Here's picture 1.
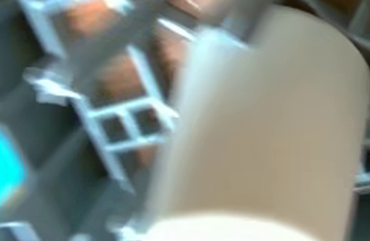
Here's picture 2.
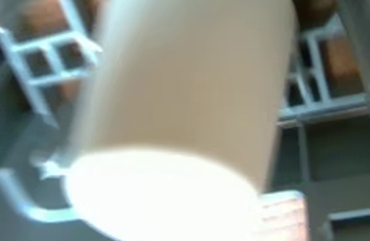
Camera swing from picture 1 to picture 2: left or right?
Right

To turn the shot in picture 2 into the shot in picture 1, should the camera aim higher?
Yes

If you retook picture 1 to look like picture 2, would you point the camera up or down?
Down

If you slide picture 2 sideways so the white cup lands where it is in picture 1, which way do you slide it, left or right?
Right

